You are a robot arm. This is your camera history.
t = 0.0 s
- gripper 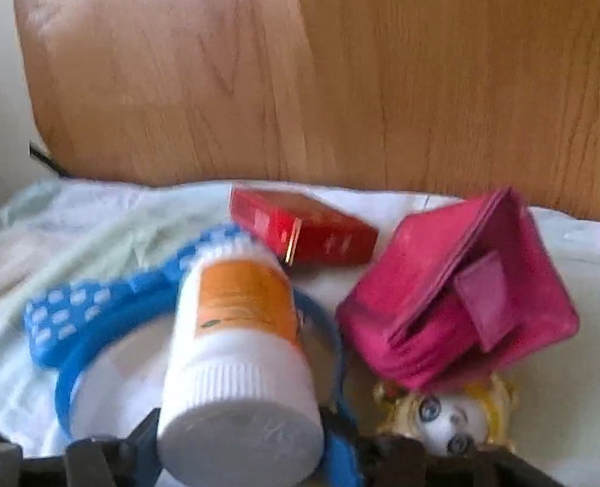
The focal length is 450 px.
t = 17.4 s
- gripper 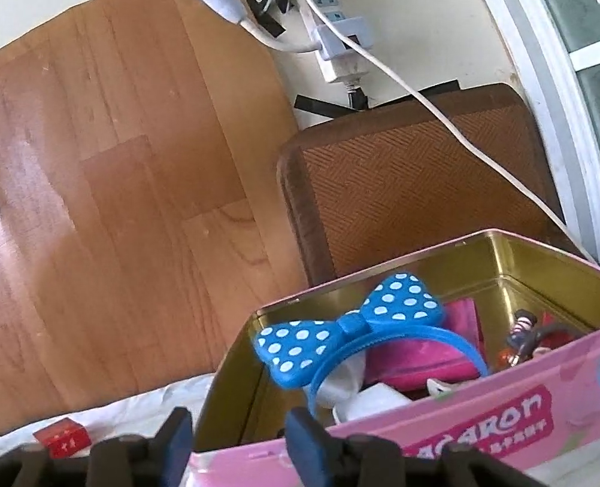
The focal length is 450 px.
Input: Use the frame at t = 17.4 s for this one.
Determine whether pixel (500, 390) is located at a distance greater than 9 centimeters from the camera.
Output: yes
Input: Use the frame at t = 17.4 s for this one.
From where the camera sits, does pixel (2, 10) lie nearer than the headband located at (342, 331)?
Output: no
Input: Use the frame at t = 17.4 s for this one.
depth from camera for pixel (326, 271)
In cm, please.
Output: about 55.1 centimeters
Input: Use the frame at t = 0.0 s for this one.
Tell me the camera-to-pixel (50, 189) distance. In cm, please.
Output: about 48.0 centimeters
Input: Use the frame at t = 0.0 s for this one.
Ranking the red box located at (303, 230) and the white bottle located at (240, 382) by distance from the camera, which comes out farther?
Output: the red box
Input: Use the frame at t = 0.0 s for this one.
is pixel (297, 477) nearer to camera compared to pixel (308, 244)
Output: yes
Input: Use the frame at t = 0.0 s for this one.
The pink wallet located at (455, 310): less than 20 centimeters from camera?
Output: yes
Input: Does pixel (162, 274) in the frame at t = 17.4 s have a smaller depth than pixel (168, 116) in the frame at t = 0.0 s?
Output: no
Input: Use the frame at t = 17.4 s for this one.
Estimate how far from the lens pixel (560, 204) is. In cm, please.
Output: about 56.8 centimeters
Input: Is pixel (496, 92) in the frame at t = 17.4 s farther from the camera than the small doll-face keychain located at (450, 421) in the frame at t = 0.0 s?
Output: yes
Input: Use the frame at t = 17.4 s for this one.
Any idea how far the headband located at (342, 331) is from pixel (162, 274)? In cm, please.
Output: about 29.3 centimeters
